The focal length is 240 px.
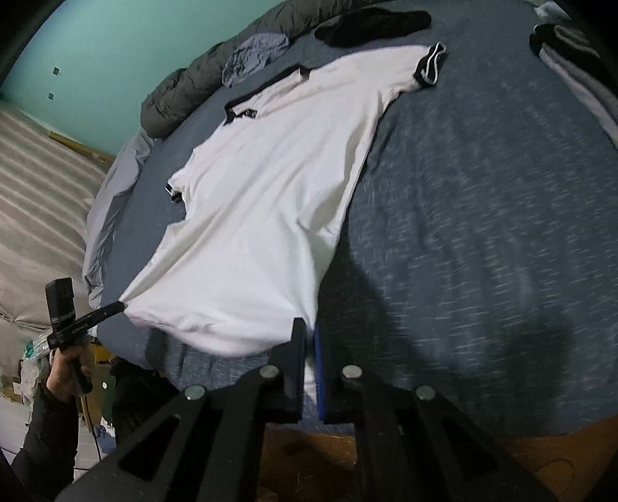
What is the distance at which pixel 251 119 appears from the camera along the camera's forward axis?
1.483ft

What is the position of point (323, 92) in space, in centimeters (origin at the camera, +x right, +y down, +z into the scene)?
(2.9, -31.1, 35.0)

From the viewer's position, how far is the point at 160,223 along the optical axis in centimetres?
56.3

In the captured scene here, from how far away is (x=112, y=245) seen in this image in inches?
35.75

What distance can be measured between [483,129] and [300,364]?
29.5cm

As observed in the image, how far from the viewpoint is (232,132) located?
473 millimetres

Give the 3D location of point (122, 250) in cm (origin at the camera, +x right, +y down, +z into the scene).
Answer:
(-75.1, -5.3, 74.9)

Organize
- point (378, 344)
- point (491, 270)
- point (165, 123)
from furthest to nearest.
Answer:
point (165, 123)
point (378, 344)
point (491, 270)

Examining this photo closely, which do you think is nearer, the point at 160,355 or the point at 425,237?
the point at 425,237

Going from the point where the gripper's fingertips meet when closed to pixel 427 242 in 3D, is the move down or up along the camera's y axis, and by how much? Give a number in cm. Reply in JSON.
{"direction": "up", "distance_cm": 5.5}

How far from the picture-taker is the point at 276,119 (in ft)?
1.29

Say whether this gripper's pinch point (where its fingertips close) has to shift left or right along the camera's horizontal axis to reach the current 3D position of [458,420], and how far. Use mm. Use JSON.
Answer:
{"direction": "right", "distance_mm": 46}

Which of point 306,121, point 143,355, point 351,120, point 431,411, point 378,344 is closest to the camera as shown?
point 431,411

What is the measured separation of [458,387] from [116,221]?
4.599 ft

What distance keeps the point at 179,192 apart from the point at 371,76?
19.55 inches

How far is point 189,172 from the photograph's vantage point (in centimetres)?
51.9

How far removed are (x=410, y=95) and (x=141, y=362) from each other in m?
0.74

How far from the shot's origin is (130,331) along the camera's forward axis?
504mm

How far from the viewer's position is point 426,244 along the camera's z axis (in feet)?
0.62

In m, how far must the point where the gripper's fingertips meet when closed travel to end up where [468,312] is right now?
0.12

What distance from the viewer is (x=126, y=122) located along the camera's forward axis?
1137mm

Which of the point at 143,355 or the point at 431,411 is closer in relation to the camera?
the point at 431,411

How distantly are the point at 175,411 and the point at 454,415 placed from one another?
88 millimetres

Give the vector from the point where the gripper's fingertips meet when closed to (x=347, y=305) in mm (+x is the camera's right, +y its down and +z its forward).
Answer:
(35, 2, 86)

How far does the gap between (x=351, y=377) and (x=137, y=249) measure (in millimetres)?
792

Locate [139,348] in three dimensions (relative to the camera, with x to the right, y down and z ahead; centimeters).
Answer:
(-40.9, 20.6, 44.4)

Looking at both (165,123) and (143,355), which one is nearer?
(143,355)
